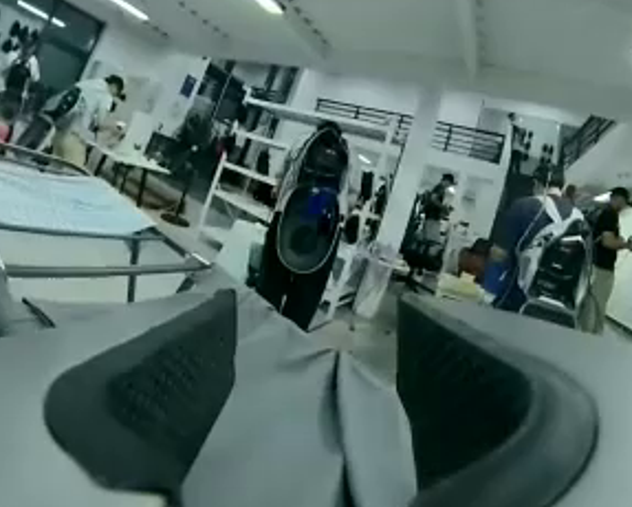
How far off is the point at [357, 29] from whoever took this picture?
2.97 m
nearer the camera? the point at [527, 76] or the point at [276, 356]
the point at [276, 356]
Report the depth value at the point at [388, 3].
2.32 m
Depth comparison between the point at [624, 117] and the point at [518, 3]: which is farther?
the point at [624, 117]
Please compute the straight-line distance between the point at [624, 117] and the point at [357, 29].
2.95 m
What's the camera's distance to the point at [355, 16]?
2.72 m
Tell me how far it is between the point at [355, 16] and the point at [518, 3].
1.62 m
